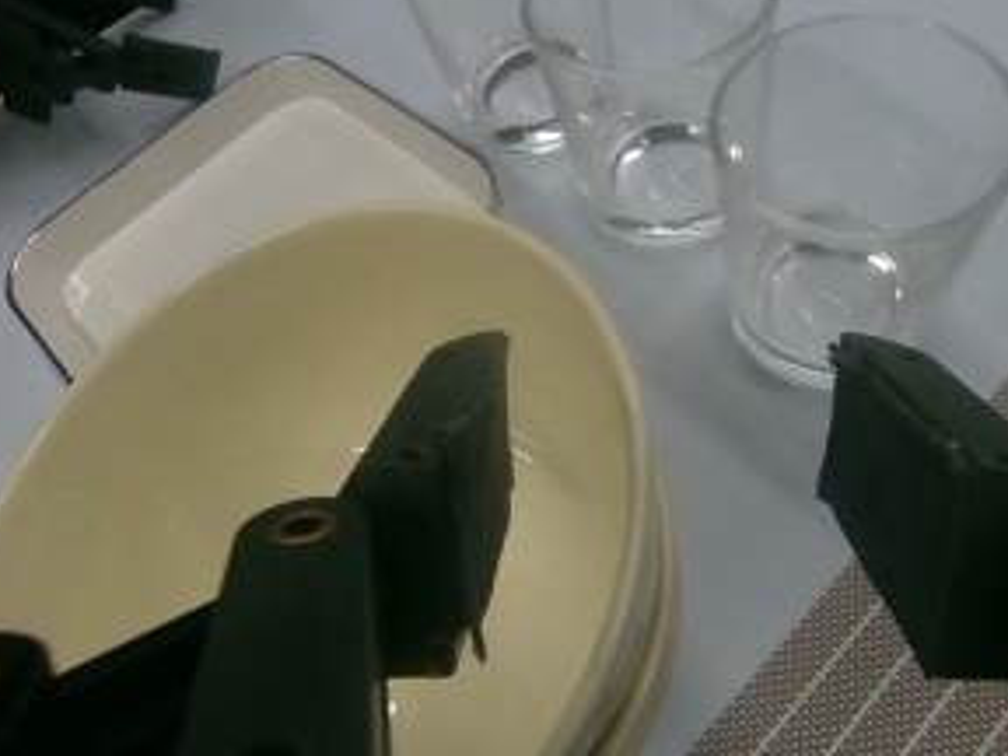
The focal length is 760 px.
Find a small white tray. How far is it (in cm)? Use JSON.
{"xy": [295, 148], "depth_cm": 31.7}
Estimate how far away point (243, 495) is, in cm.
17.4
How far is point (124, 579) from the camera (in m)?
0.157
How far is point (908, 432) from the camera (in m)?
0.079
